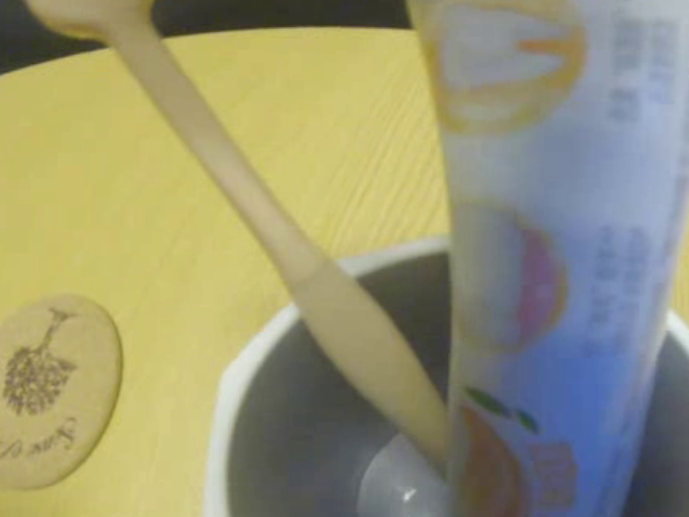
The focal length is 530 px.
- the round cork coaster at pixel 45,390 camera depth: 7.3 in
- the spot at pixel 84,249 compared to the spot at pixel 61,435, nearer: the spot at pixel 61,435
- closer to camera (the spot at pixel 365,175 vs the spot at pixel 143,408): the spot at pixel 143,408
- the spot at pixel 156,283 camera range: 8.5 in
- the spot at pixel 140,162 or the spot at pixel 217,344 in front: the spot at pixel 217,344
